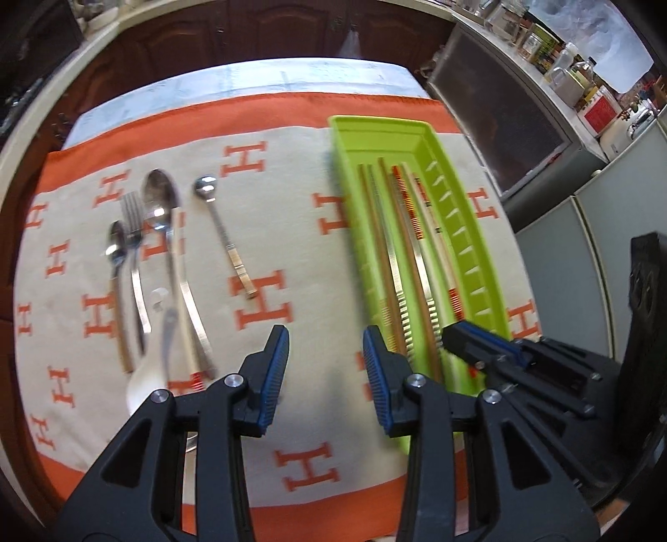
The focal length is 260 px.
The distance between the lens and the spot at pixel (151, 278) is 18.5 cm.
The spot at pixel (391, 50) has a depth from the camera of 62.5 cm.
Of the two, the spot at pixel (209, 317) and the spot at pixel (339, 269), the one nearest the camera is the spot at pixel (209, 317).
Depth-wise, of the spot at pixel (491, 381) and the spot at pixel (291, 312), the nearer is the spot at pixel (491, 381).
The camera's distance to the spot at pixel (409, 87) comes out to 33.9 cm.
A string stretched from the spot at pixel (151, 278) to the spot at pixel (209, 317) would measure 6.6 cm.
